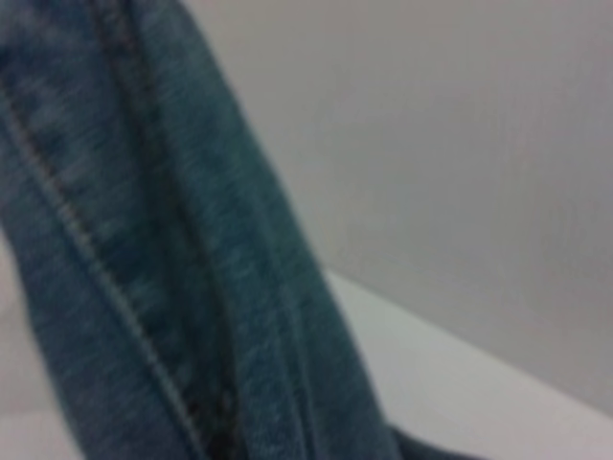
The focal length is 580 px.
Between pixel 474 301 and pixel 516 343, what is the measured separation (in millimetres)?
36

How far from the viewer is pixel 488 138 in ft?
1.084

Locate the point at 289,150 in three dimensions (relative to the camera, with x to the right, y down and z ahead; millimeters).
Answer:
(-18, -62, 449)

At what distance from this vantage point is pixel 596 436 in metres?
0.314

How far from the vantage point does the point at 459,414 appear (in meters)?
0.332

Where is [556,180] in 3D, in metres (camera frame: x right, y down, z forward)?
(0.130, -0.027, 0.312)

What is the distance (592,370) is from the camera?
33.5 centimetres

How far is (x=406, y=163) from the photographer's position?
1.233 ft

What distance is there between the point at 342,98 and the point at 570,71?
15.0 cm

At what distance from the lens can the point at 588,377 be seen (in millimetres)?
338

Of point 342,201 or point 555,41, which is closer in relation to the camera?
point 555,41

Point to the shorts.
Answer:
(144, 287)

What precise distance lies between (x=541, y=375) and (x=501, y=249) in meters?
0.082

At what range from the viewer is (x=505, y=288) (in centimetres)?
35.7

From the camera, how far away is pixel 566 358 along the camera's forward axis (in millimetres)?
343

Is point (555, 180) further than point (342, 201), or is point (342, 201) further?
point (342, 201)

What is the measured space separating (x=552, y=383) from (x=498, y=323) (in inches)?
1.81
